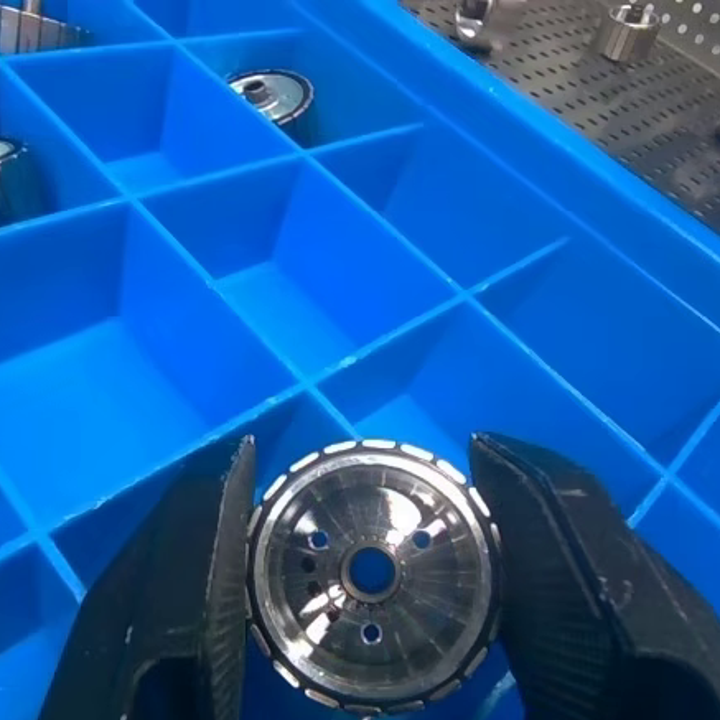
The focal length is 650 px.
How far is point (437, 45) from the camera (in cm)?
18.9
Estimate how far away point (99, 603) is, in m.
0.065
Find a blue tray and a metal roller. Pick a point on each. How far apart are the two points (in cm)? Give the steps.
Blue tray: at (378, 297), depth ≈ 16.6 cm
Metal roller: at (374, 572), depth ≈ 8.8 cm
Offset in the image plane ≈ 5.1 cm
Depth offset = 16.6 - 8.8 = 7.8 cm
Straight-line distance = √(offset in the image plane² + depth offset²) = √(5.1² + 7.8²) = 9.3 cm
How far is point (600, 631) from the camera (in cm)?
6.0
